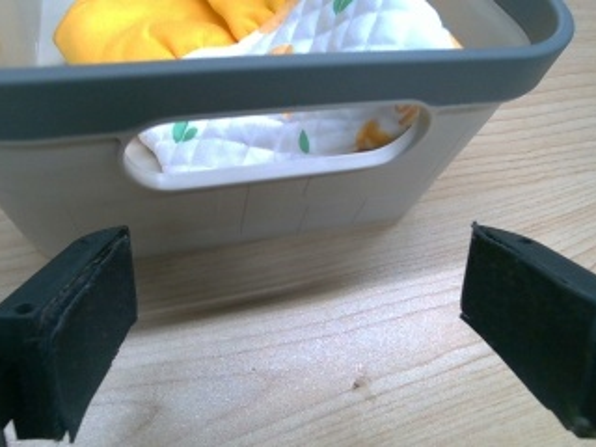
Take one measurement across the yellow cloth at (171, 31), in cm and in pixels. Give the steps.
Actual span: about 9.5 cm
Opposite edges: (56, 31), (254, 31)
Apparent span = 254 - 56 = 198 px
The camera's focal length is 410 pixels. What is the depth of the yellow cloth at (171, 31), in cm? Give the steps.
Depth = focal length * actual span / apparent span = 410 * 9.5 / 198 = 19.7 cm
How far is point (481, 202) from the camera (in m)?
0.20
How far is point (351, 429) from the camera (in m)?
0.13
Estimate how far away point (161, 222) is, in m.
0.13
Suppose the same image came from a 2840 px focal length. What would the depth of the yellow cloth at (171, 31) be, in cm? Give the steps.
Depth = focal length * actual span / apparent span = 2840 * 9.5 / 198 = 136.3 cm
